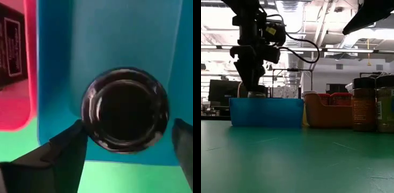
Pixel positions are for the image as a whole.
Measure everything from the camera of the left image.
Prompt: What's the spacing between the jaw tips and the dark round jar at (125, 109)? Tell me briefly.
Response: 2.6 cm from the fingertips.

